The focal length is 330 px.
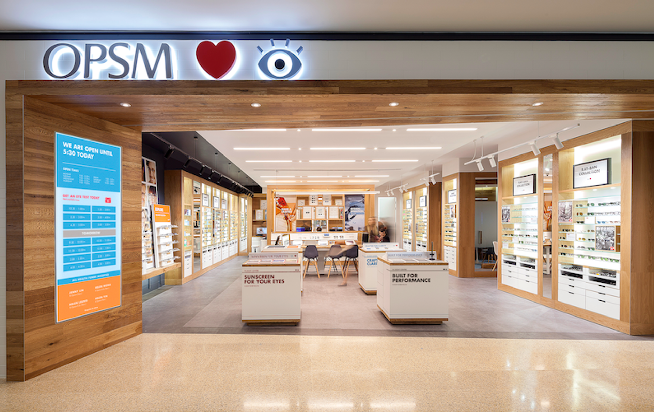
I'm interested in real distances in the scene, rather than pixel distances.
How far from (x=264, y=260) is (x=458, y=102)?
3.59 m

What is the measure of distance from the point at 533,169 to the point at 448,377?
509 centimetres

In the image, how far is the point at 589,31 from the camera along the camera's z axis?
11.1 feet

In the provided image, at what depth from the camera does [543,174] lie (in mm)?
6090

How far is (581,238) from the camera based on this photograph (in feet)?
17.6

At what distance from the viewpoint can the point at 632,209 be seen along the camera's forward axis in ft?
14.6

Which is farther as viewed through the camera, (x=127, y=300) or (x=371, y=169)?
(x=371, y=169)

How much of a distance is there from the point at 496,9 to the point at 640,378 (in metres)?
3.83

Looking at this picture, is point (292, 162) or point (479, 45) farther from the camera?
point (292, 162)

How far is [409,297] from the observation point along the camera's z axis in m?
4.88

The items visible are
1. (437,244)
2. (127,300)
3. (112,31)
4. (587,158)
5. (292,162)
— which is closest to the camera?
(112,31)

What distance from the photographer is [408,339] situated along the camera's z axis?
4.27 meters

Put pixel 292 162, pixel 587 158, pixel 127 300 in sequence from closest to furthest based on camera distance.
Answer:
pixel 127 300, pixel 587 158, pixel 292 162

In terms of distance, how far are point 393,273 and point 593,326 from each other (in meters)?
2.97

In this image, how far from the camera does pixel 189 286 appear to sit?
7.89m

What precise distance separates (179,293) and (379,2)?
664 cm

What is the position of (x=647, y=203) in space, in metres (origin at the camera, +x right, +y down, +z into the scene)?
(4.30, -0.03, 4.45)

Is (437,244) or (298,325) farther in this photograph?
(437,244)

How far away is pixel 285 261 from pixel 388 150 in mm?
3857

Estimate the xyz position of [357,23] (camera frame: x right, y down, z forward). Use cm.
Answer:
(30, -180, 327)

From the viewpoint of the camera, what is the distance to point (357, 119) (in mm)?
4078

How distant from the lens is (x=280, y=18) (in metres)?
3.20

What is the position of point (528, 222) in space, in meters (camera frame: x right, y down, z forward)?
(4.04, 0.32, 6.63)
